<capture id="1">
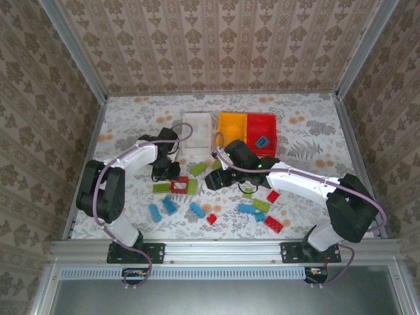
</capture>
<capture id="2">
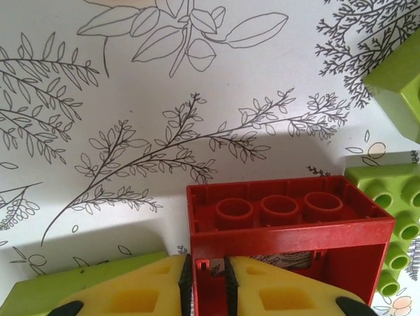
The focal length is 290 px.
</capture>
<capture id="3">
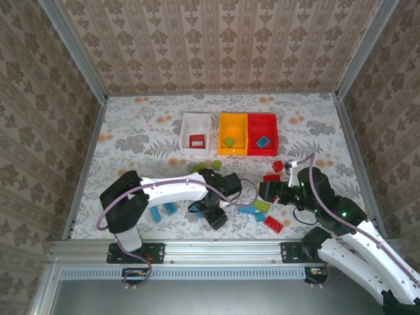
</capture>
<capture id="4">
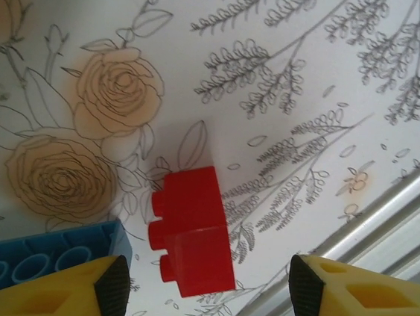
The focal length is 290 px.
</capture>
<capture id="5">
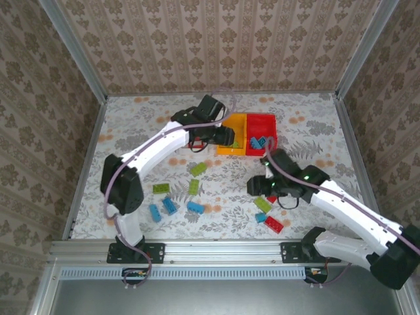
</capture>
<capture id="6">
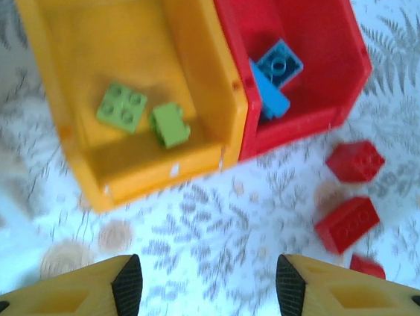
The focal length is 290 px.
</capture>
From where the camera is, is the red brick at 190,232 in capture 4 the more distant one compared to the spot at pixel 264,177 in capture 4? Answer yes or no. no
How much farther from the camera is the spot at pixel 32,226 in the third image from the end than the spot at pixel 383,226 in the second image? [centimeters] 2.3
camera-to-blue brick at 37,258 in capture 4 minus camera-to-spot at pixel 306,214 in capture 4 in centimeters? -2.4
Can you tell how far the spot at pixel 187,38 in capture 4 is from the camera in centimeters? 8.7
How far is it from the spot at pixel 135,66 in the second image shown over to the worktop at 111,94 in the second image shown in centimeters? 1.2
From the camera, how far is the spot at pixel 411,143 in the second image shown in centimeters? 11.7
